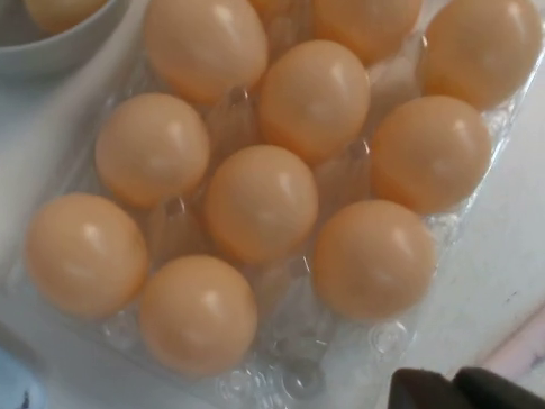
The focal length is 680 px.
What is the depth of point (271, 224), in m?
0.252
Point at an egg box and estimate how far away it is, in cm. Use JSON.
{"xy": [296, 154], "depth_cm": 27.5}
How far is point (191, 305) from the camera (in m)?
0.243
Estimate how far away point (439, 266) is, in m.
0.298
